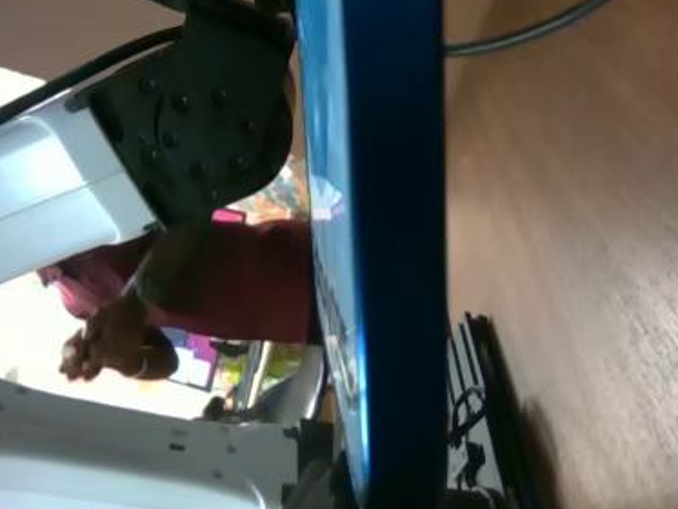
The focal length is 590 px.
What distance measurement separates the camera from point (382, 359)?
0.156 feet

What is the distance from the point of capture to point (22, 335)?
3126mm

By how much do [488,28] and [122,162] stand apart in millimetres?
597

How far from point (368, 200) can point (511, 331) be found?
1.500 ft

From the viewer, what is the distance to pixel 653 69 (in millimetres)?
369

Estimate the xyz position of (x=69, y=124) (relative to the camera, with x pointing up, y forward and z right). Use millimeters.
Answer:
(45, 208, -92)

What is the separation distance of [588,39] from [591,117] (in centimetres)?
7.8

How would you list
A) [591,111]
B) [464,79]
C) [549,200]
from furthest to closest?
[464,79] → [549,200] → [591,111]

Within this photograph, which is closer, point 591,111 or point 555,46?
point 591,111

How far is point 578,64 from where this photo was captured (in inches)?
18.38

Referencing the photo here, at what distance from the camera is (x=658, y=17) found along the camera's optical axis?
1.241 ft

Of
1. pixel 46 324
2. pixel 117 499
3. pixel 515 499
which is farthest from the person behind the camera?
pixel 46 324

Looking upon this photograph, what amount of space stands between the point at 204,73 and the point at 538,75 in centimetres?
41.5

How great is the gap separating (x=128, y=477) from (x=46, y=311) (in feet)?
10.11

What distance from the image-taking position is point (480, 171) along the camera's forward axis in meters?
0.62

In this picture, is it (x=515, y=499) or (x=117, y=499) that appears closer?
(x=117, y=499)

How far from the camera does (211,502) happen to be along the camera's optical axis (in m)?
0.32

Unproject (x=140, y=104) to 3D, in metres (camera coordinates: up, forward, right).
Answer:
(0.051, 0.206, -0.067)

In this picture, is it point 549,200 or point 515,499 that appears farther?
point 549,200

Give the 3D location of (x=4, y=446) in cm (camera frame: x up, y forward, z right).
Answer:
(-9.8, 30.3, -17.0)

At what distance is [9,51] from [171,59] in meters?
0.67

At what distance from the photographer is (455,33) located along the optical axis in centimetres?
73.4

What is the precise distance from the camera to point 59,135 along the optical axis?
8.25 inches
